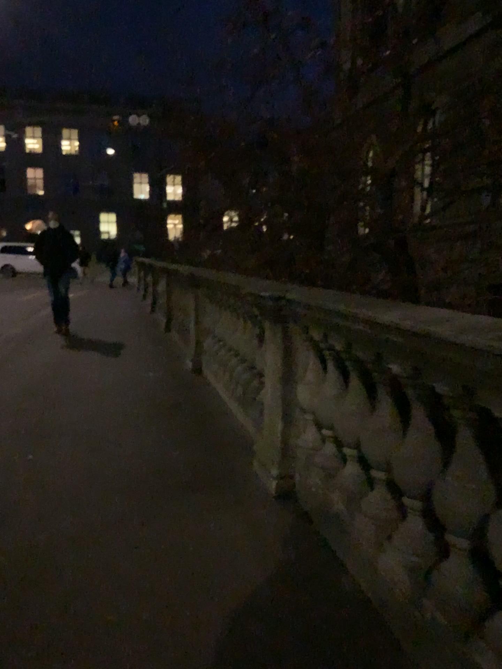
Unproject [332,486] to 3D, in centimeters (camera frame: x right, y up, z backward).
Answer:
(36, -70, -246)

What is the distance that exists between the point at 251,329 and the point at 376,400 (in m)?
2.03

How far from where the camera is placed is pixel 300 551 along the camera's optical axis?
2334 millimetres

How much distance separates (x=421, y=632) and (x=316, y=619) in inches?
14.9

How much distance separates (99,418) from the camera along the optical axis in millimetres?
4180

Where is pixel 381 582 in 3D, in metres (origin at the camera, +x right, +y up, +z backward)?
(0.45, -0.87, -1.90)

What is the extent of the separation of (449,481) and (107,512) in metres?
1.73

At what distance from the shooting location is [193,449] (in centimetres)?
354

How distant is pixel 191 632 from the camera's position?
74.0 inches

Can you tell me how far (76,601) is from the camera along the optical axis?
206 cm

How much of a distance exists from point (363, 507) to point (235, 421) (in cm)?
191

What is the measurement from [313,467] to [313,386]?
38cm

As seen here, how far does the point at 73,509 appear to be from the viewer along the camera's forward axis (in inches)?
109

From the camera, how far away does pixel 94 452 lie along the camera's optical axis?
3514 millimetres

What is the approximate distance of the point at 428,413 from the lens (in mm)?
1780

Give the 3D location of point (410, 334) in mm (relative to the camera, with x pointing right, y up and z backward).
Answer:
(445, -20, -1556)

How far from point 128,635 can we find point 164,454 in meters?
1.61

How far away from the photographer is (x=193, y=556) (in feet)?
7.66
